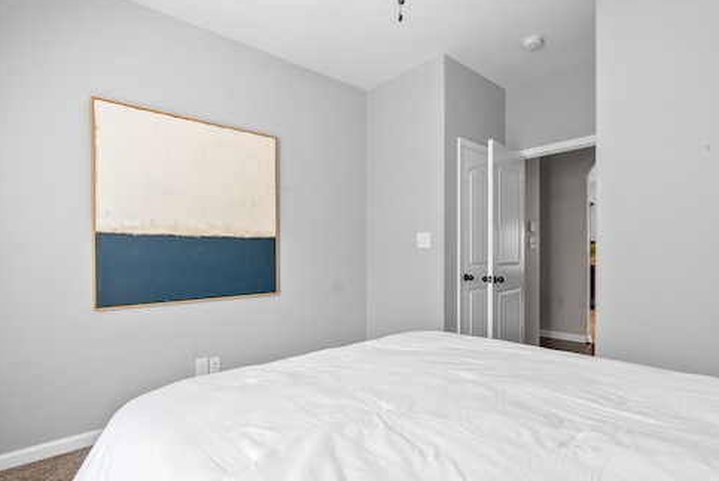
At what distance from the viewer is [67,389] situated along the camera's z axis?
6.27 feet

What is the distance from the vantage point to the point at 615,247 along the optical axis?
7.16 feet

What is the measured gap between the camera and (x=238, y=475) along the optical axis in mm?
660

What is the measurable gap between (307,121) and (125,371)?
216cm

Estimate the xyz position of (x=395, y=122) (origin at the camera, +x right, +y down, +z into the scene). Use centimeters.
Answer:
(28, -98, 335)

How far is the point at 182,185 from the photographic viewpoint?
2.33 meters

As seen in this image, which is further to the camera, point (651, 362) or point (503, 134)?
point (503, 134)

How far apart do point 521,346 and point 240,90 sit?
7.71ft

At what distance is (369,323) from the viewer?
11.3 feet

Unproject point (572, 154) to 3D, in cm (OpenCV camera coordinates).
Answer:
(248, -101, 485)

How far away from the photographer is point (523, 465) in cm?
74

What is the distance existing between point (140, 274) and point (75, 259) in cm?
33

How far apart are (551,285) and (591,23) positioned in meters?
3.05

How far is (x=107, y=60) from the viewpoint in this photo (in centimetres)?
211

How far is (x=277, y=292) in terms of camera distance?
284cm

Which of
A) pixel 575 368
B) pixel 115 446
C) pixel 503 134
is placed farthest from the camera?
pixel 503 134

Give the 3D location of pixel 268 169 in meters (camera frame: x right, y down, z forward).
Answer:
(-0.67, -0.51, 2.79)

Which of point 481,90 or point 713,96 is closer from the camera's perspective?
point 713,96

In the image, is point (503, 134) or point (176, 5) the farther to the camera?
point (503, 134)

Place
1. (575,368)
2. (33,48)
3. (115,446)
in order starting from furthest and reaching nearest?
1. (33,48)
2. (575,368)
3. (115,446)

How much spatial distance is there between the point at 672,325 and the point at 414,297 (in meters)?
1.56

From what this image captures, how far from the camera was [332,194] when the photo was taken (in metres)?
3.25

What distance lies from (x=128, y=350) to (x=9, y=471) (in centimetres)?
72
